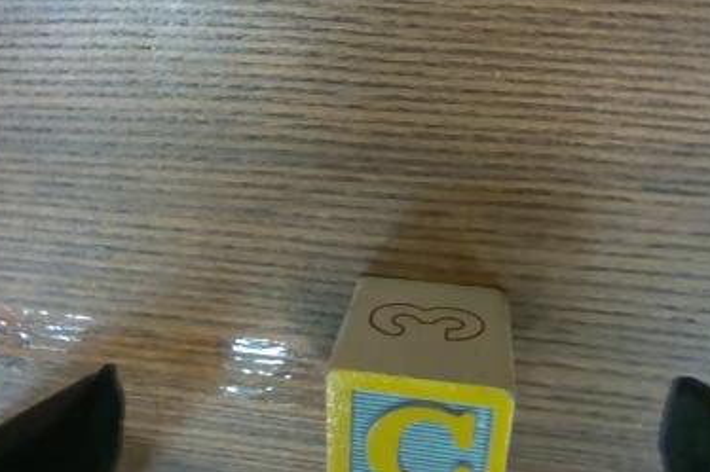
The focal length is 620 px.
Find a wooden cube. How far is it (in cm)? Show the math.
Position in the image: (422, 359)
Edge pixels: (328, 391), (513, 409)
Apparent size = sqrt((513 - 328)^2 + (409 - 391)^2) = 186 px
Real size: about 2.9 cm
Distance = focal length * real size / apparent size = 620 * 2.9 / 186 = 9.7 cm
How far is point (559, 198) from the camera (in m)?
0.11
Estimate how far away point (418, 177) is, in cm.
11.5
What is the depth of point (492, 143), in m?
0.11
